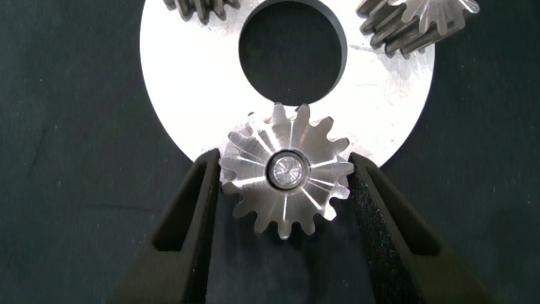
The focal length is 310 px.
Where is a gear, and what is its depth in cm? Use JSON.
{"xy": [290, 169], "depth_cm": 10.8}
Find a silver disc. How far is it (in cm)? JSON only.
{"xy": [204, 96], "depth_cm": 13.5}
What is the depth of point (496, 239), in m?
0.170
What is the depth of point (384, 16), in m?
0.126
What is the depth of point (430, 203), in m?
0.165
